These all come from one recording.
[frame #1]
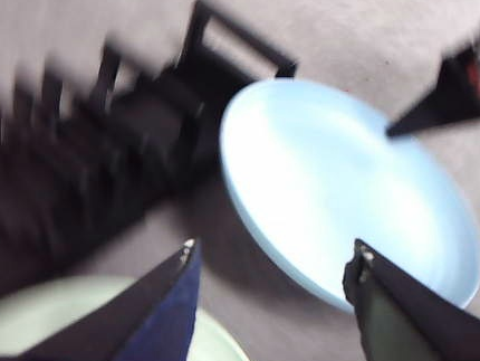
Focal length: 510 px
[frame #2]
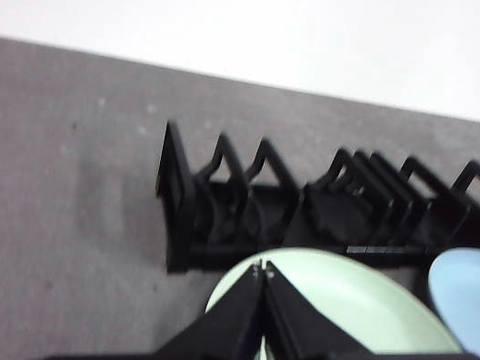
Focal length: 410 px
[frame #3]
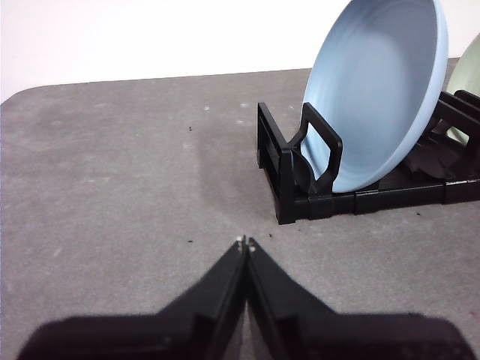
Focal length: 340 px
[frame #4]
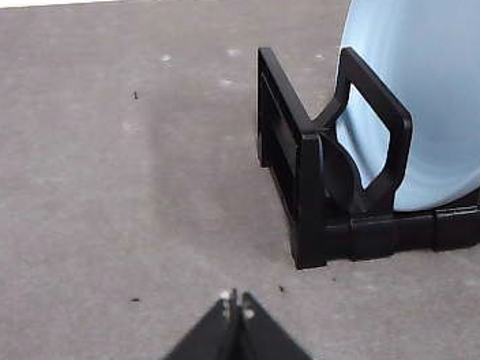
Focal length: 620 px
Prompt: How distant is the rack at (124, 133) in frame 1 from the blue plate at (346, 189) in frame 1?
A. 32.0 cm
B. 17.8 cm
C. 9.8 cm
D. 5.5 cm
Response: B. 17.8 cm

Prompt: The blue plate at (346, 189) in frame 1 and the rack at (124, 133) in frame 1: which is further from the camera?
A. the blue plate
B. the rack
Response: A. the blue plate

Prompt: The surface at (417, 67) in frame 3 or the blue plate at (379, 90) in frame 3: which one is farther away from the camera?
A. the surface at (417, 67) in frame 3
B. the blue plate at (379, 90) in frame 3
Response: B. the blue plate at (379, 90) in frame 3

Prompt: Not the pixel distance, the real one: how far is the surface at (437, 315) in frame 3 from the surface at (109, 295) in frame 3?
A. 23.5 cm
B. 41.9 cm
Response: A. 23.5 cm

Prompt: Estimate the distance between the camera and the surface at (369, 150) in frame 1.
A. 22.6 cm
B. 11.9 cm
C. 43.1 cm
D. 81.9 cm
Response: C. 43.1 cm

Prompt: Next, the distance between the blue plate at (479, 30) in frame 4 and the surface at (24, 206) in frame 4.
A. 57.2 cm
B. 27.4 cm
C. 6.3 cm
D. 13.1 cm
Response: B. 27.4 cm

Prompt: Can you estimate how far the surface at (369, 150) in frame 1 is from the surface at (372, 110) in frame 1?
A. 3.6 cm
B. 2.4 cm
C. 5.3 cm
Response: A. 3.6 cm

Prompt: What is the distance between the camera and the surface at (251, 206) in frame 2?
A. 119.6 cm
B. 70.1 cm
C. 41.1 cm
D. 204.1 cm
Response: C. 41.1 cm

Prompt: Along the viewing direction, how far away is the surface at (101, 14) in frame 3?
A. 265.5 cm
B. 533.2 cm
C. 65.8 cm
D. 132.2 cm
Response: C. 65.8 cm

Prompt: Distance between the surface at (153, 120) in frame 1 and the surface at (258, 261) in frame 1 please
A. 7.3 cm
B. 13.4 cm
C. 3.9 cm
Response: B. 13.4 cm

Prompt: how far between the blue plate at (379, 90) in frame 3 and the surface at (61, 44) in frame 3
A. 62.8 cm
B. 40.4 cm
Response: A. 62.8 cm

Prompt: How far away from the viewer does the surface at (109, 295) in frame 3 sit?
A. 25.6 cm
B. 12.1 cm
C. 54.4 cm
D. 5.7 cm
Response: A. 25.6 cm

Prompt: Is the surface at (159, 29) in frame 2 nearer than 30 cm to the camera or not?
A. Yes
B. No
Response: B. No

